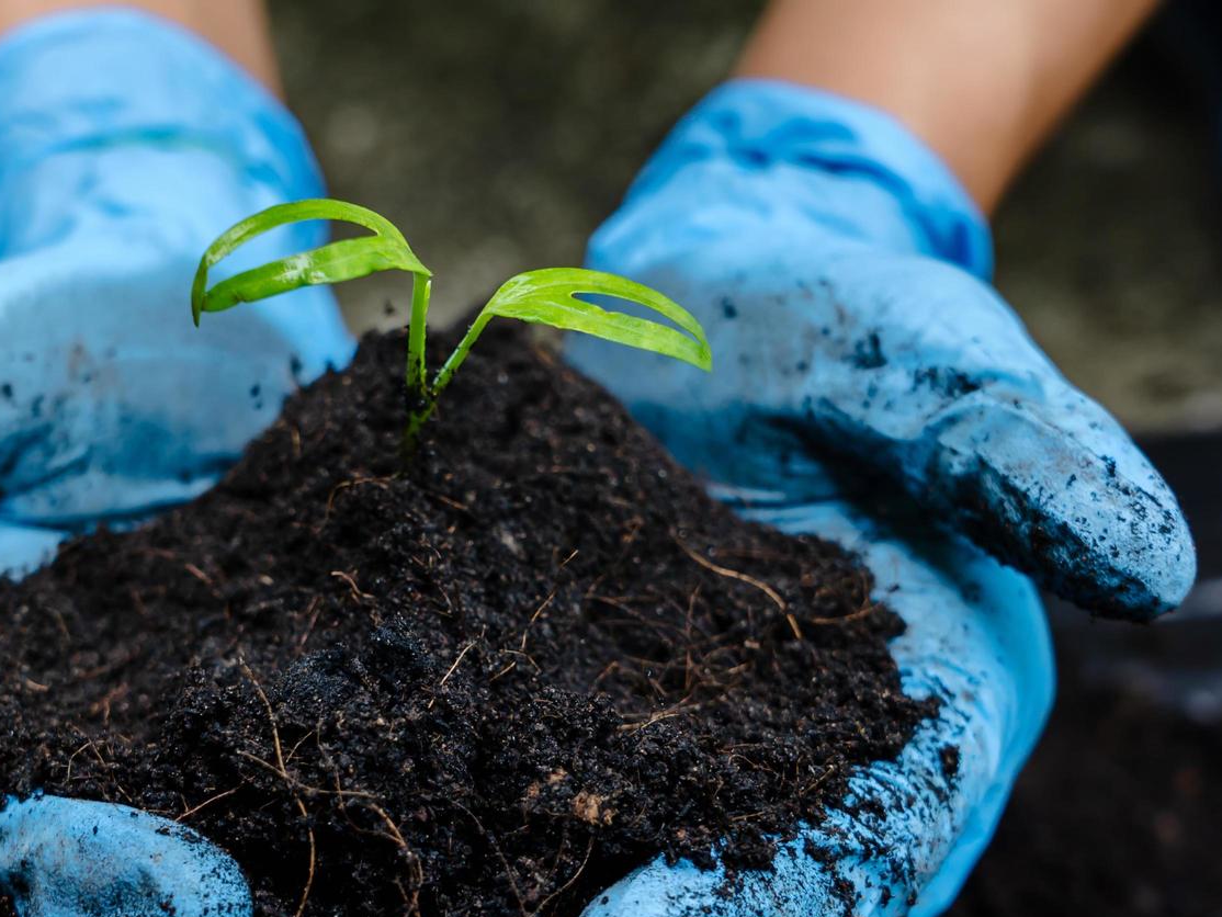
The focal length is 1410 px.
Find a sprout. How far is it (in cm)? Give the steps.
Pixel: (394, 251)
Edge pixels: (205, 257), (703, 339)
Size in the image = sqrt((703 - 205)^2 + (339 - 257)^2) = 505 px
Physical size: about 7.9 cm
Depth = focal length * physical size / size in the image = 1410 * 7.9 / 505 = 22.1 cm
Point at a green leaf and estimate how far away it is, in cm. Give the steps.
Pixel: (584, 315)
Edge pixels: (481, 312), (697, 321)
Size in the image = sqrt((697 - 481)^2 + (321 - 312)^2) = 216 px
Physical size: about 3.4 cm
Depth = focal length * physical size / size in the image = 1410 * 3.4 / 216 = 22.2 cm
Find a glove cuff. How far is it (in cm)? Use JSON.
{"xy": [95, 131], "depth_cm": 32.4}
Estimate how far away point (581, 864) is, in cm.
20.4
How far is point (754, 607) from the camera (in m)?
0.240
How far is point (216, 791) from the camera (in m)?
0.209
